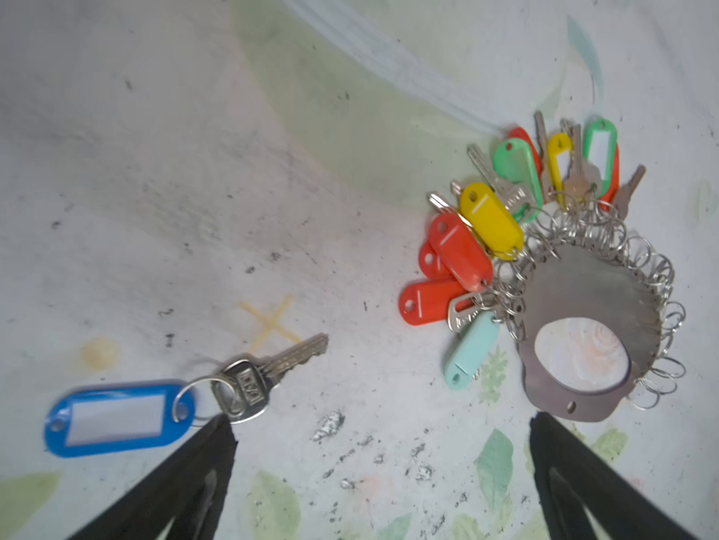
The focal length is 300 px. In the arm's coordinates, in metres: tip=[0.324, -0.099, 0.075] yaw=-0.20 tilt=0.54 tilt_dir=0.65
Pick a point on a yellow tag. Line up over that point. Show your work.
Yellow tag: at (482, 209)
Spot straight below the gripper: (333, 358)
Offset right in the picture ≈ 0.086 m
Offset up in the picture ≈ 0.073 m
Picture right, in the arm's axes = (cos(yaw), sin(yaw)) = (cos(-0.20), sin(-0.20)) = (0.980, -0.199)
Picture up, in the arm's axes = (-sin(yaw), cos(yaw)) = (0.199, 0.980)
Move = offset right × picture right + offset up × picture up = 0.086 × (0.980, -0.199) + 0.073 × (0.199, 0.980) = (0.099, 0.054) m
New position = tip + move = (0.324, -0.099) + (0.099, 0.054) = (0.423, -0.045) m
Length of the move = √(0.099² + 0.054²) = 0.113 m
Lined up to begin with (within 0.02 m)? 0.113 ≥ 0.02, so no
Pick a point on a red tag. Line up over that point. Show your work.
Red tag: at (459, 250)
Spot straight below the gripper: (333, 358)
Offset right in the picture ≈ 0.070 m
Offset up in the picture ≈ 0.051 m
Picture right, in the arm's axes = (cos(yaw), sin(yaw)) = (cos(-0.20), sin(-0.20)) = (0.980, -0.199)
Picture up, in the arm's axes = (-sin(yaw), cos(yaw)) = (0.199, 0.980)
Move = offset right × picture right + offset up × picture up = 0.070 × (0.980, -0.199) + 0.051 × (0.199, 0.980) = (0.079, 0.036) m
New position = tip + move = (0.324, -0.099) + (0.079, 0.036) = (0.403, -0.063) m
Length of the move = √(0.079² + 0.036²) = 0.087 m
Lined up to begin with (within 0.02 m)? 0.087 ≥ 0.02, so no
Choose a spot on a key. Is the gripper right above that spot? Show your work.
Key: at (623, 195)
Spot straight below the gripper: (333, 358)
Offset right in the picture ≈ 0.220 m
Offset up in the picture ≈ 0.085 m
Picture right, in the arm's axes = (cos(yaw), sin(yaw)) = (cos(-0.20), sin(-0.20)) = (0.980, -0.199)
Picture up, in the arm's axes = (-sin(yaw), cos(yaw)) = (0.199, 0.980)
Move = offset right × picture right + offset up × picture up = 0.220 × (0.980, -0.199) + 0.085 × (0.199, 0.980) = (0.233, 0.040) m
New position = tip + move = (0.324, -0.099) + (0.233, 0.040) = (0.557, -0.059) m
Length of the move = √(0.233² + 0.040²) = 0.236 m
Lined up (within 0.02 m)? 0.236 ≥ 0.02, so no
